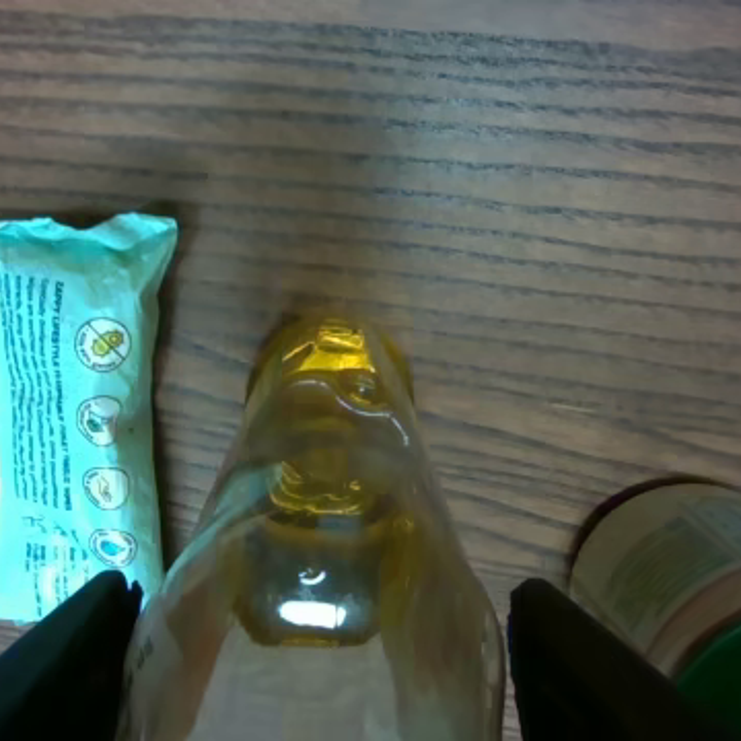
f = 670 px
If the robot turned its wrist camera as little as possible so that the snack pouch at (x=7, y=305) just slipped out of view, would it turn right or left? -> Right
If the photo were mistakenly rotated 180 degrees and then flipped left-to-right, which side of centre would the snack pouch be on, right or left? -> Left
